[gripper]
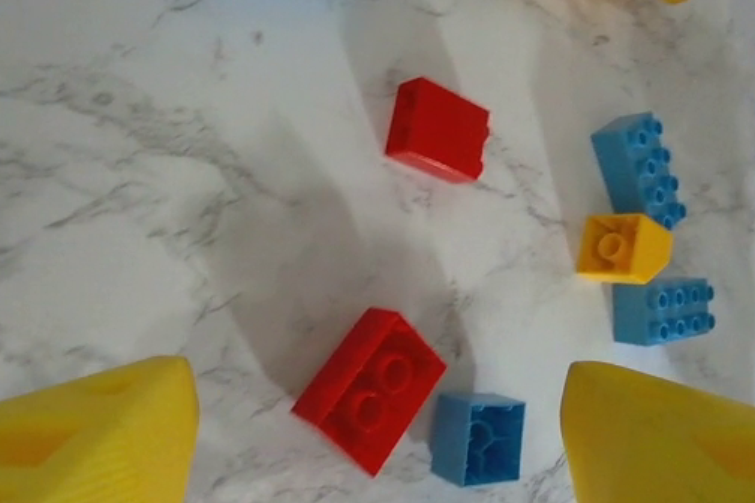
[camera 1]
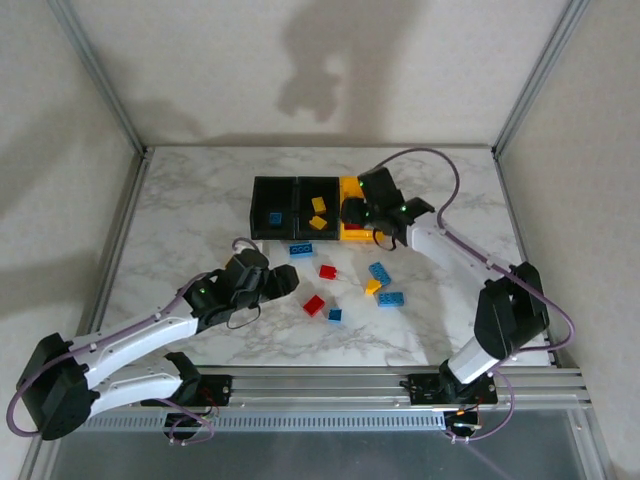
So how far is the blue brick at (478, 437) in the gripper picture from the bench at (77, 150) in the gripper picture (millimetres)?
183
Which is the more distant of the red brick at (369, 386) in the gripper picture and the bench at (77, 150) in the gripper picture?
red brick
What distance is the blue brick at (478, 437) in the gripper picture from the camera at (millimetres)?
238
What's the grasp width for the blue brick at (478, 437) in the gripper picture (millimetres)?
38
